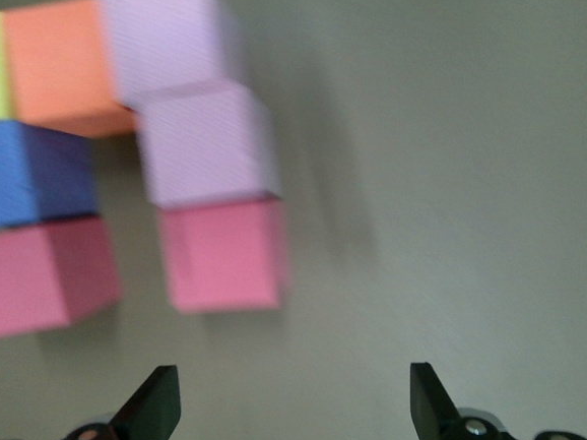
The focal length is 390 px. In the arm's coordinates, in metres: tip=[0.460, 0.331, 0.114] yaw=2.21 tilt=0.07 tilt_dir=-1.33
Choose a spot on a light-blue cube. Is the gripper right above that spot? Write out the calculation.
Light-blue cube: at (42, 165)
Where the gripper would land: (315, 295)
Gap right in the picture ≈ -0.167 m
Gap up in the picture ≈ 0.093 m
Picture right, in the arm's axes = (cos(yaw), sin(yaw)) = (cos(2.21), sin(2.21)) = (-0.597, 0.803)
Picture up, in the arm's axes = (-sin(yaw), cos(yaw)) = (-0.803, -0.597)
Move = gap right · picture right + gap up · picture up = -0.167 · (-0.597, 0.803) + 0.093 · (-0.803, -0.597) = (0.025, -0.190) m
New position = tip + move = (0.460, 0.331) + (0.025, -0.190) = (0.485, 0.141) m
Length of the move = √(0.025² + (-0.190)²) = 0.192 m
Lined up (within 0.02 m)? 0.192 ≥ 0.02, so no
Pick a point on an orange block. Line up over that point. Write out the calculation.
Orange block: at (60, 71)
Where the gripper would land: (315, 295)
Gap right in the picture ≈ -0.138 m
Gap up in the picture ≈ 0.144 m
Picture right, in the arm's axes = (cos(yaw), sin(yaw)) = (cos(2.21), sin(2.21)) = (-0.597, 0.803)
Picture up, in the arm's axes = (-sin(yaw), cos(yaw)) = (-0.803, -0.597)
Move = gap right · picture right + gap up · picture up = -0.138 · (-0.597, 0.803) + 0.144 · (-0.803, -0.597) = (-0.033, -0.197) m
New position = tip + move = (0.460, 0.331) + (-0.033, -0.197) = (0.427, 0.134) m
Length of the move = √((-0.033)² + (-0.197)²) = 0.200 m
Lined up to begin with (within 0.02 m)? 0.200 ≥ 0.02, so no
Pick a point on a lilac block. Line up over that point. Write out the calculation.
Lilac block: at (204, 141)
Where the gripper would land: (315, 295)
Gap right in the picture ≈ -0.052 m
Gap up in the picture ≈ 0.101 m
Picture right, in the arm's axes = (cos(yaw), sin(yaw)) = (cos(2.21), sin(2.21)) = (-0.597, 0.803)
Picture up, in the arm's axes = (-sin(yaw), cos(yaw)) = (-0.803, -0.597)
Move = gap right · picture right + gap up · picture up = -0.052 · (-0.597, 0.803) + 0.101 · (-0.803, -0.597) = (-0.050, -0.102) m
New position = tip + move = (0.460, 0.331) + (-0.050, -0.102) = (0.410, 0.229) m
Length of the move = √((-0.050)² + (-0.102)²) = 0.114 m
Lined up to begin with (within 0.02 m)? 0.114 ≥ 0.02, so no
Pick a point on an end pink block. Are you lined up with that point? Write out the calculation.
End pink block: at (56, 276)
Where the gripper would land: (315, 295)
Gap right in the picture ≈ -0.154 m
Gap up in the picture ≈ 0.025 m
Picture right, in the arm's axes = (cos(yaw), sin(yaw)) = (cos(2.21), sin(2.21)) = (-0.597, 0.803)
Picture up, in the arm's axes = (-sin(yaw), cos(yaw)) = (-0.803, -0.597)
Move = gap right · picture right + gap up · picture up = -0.154 · (-0.597, 0.803) + 0.025 · (-0.803, -0.597) = (0.072, -0.139) m
New position = tip + move = (0.460, 0.331) + (0.072, -0.139) = (0.532, 0.192) m
Length of the move = √(0.072² + (-0.139)²) = 0.157 m
Lined up (within 0.02 m)? 0.157 ≥ 0.02, so no
